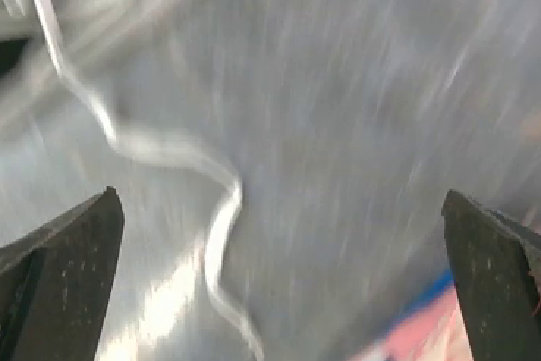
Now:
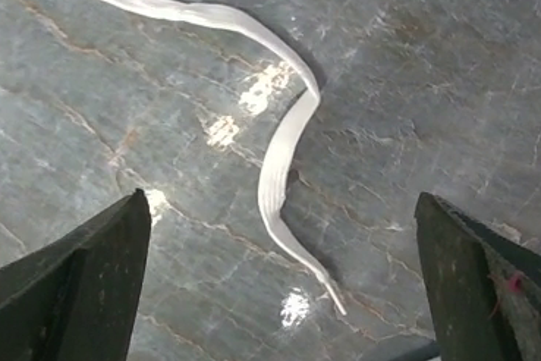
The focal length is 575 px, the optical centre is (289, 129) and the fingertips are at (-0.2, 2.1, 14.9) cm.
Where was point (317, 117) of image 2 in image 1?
[240, 212]
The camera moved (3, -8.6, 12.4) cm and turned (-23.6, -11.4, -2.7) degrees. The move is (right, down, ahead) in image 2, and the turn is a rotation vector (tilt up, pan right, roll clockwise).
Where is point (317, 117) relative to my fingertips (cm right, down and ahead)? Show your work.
Same point in image 1: (240, 212)
Lens distortion: small
Without the rotation = (240, 212) rotated by (23.6, 11.4, 2.7) degrees = (359, -30)
Disparity in y = -30 - 117 = -147 px
Pixels from centre = -30 - 129 = -159 px
Depth = (focal length * move down - pixels from centre * move ahead) / disparity = (575 * (-8.6) - (-159) * 12.4) / (-147) = (-4945 - (-1971.6)) / (-147) = -2973.4 / (-147) = 20.2 cm
Right of the camera = (x - centre x) * depth / focal length = (317 - 289) * 20.2 / 575 = 1.0 cm
Down from the camera = (y - centre y) * depth / focal length = (117 - 129) * 20.2 / 575 = -0.4 cm
From the fingertips = (right, down, depth) - fingertips = (1.0, -0.4, 20.2) - (-0.2, 2.1, 14.9) = (1.2, -2.5, 5.3) cm
Between the fingers? no
